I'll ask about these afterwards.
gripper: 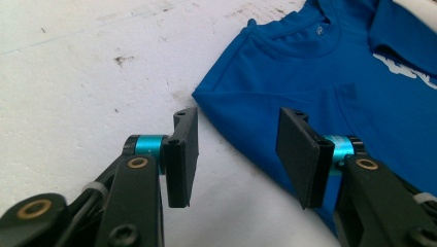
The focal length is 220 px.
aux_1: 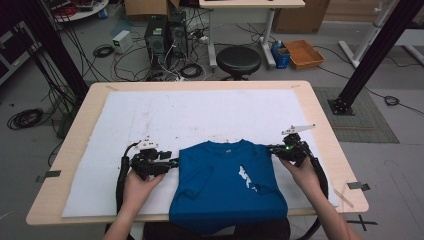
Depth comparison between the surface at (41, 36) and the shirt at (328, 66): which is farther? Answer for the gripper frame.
shirt at (328, 66)
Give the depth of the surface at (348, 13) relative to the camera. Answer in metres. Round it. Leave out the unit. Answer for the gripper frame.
0.27
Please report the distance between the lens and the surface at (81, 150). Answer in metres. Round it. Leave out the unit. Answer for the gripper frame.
0.11
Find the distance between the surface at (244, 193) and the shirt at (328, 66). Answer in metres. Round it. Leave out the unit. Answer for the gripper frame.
0.15
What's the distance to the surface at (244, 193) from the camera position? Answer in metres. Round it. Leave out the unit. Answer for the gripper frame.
0.12
